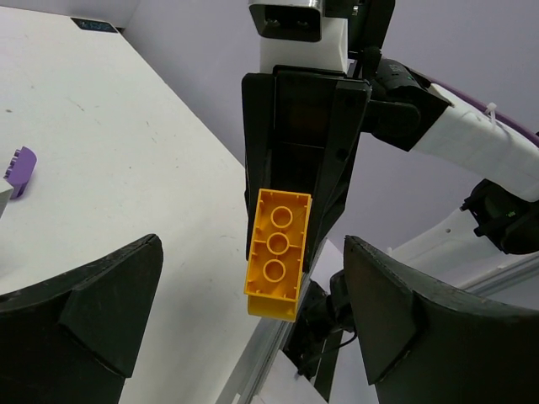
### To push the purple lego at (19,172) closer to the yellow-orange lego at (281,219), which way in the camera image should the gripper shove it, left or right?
right

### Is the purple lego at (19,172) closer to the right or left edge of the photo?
left

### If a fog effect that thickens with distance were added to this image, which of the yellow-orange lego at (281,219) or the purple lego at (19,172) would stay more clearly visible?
the yellow-orange lego

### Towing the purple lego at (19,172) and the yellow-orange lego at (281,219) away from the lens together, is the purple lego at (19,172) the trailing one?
no

